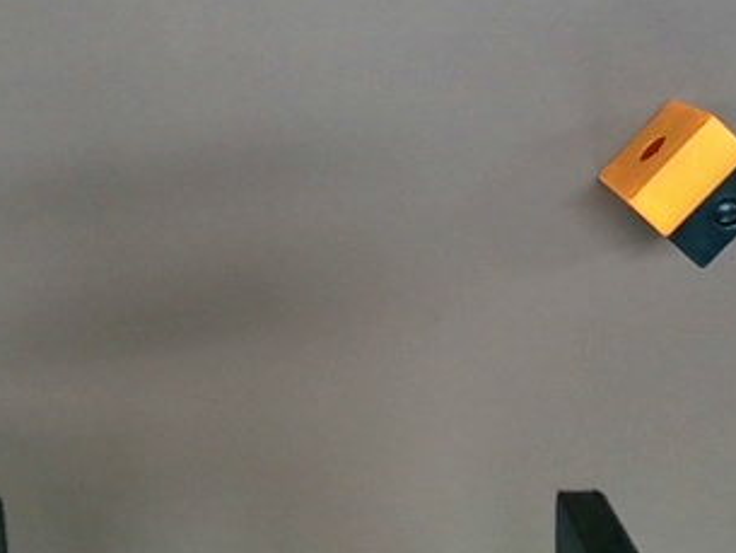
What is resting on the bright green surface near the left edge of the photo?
The surface is grey rather than bright green, and nothing is resting on it near the left edge, where only the tip of a dark gripper finger shows at the bottom corner.
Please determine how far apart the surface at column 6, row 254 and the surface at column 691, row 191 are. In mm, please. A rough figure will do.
Best guess: 451 mm.
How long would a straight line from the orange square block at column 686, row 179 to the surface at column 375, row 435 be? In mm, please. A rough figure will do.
284 mm or so.
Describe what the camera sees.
The view shows a mostly bare, plain grey surface with soft shadows across it. Near the right edge is an orange block with a hole in one face, next to a dark block-shaped part with a round knob. Dark gripper tips show at the bottom of the picture.
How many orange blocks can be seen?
There is one orange block in view.
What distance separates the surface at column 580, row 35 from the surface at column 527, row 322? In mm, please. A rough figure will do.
It comes to 200 mm.
